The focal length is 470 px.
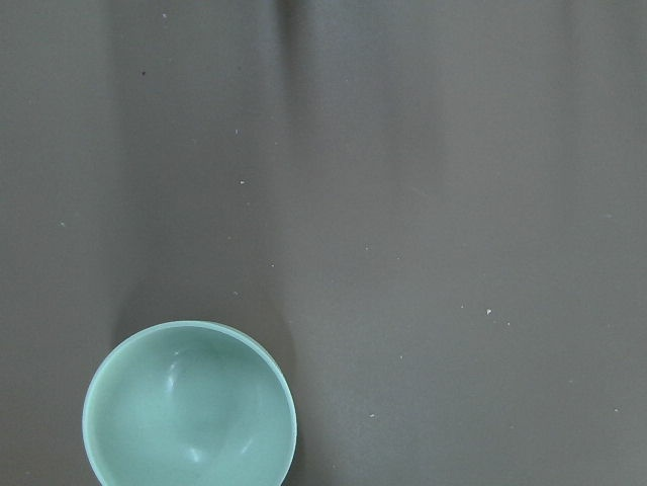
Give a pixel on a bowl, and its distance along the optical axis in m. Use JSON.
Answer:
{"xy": [188, 405], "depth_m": 0.344}

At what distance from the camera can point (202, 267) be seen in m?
0.34

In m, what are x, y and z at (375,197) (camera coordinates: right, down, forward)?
(0.037, -0.032, 0.339)

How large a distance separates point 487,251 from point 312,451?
0.20m

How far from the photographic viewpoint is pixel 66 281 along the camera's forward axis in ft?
1.14

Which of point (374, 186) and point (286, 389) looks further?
point (374, 186)

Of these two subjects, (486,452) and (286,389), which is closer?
(286,389)

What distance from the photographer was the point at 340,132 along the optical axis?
33.7 centimetres

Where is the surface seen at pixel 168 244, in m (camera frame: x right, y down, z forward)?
(-0.115, 0.002, 0.344)

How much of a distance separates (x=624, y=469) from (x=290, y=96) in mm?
371

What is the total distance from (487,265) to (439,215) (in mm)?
51

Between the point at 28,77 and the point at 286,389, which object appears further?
the point at 28,77

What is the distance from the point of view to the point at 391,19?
1.090 feet

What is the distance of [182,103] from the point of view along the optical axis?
338 millimetres

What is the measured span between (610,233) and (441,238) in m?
0.12

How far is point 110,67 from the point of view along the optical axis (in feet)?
1.10

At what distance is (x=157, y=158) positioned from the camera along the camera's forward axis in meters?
0.34

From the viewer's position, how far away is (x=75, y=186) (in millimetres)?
342
